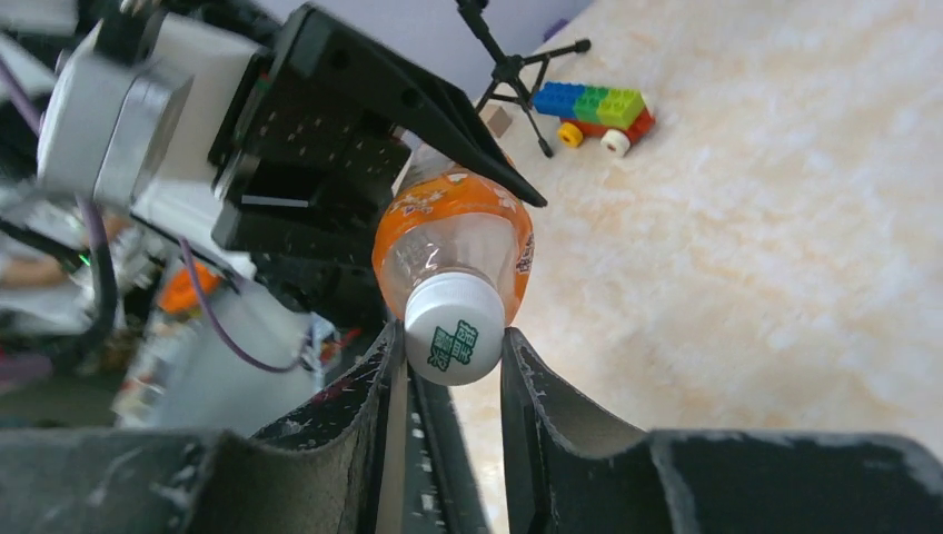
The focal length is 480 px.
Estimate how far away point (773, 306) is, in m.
0.328
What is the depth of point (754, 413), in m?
0.301
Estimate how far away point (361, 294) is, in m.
0.564
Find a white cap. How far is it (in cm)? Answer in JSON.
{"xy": [453, 322], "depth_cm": 13.4}
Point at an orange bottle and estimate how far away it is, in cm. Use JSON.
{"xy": [453, 247], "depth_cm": 16.3}
